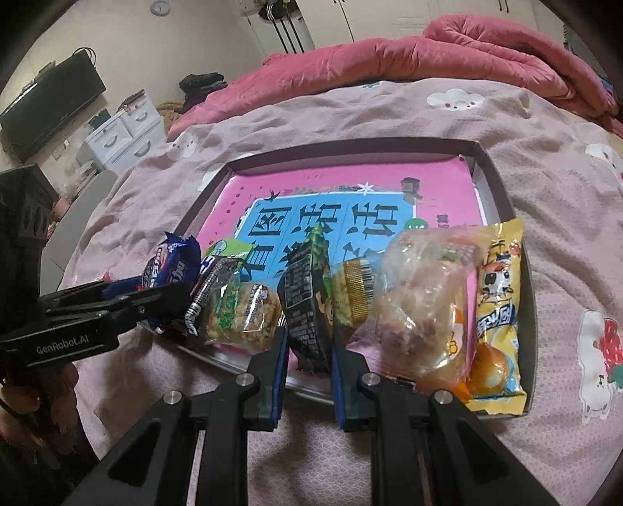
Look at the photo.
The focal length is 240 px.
Where in the image do you see a yellow packet, and how far from the camera (in centimetres)? -> x=498, y=311, 9.1 centimetres
Give a pixel on the shallow dark-rimmed box, and its distance along the optical axis in centimetres. -> x=492, y=184, 14.3 centimetres
is there a blue cookie packet here
Answer yes or no. -> Yes
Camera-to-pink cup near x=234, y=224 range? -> The camera can't see the pink cup from here.
